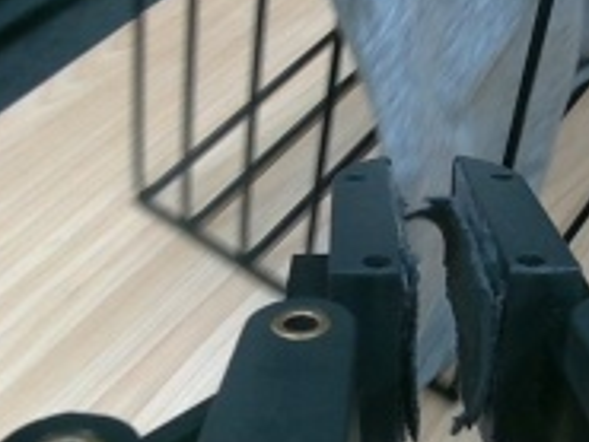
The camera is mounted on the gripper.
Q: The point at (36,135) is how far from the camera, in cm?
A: The point at (36,135) sits about 34.8 cm away.
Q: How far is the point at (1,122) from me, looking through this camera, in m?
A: About 0.360 m from the camera.
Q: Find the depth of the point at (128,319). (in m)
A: About 0.263 m.
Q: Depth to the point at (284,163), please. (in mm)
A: 299 mm.
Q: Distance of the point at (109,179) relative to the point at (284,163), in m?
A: About 0.079 m.
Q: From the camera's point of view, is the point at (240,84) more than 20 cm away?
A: yes
